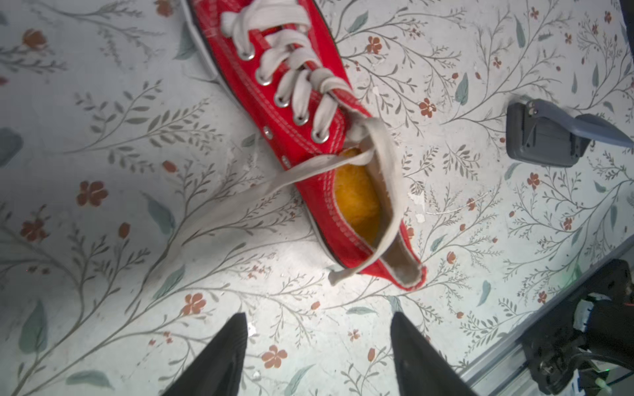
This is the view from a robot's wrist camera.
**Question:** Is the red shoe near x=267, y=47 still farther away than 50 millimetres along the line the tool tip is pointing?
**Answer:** Yep

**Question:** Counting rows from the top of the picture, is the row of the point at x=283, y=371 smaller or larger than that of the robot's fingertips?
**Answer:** The row number is larger for the point at x=283, y=371.

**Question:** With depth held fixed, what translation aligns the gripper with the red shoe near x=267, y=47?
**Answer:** Move 28 millimetres to the left and 103 millimetres up to align with the red shoe near x=267, y=47.

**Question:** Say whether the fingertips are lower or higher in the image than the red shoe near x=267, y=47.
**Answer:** The fingertips are lower in the image.

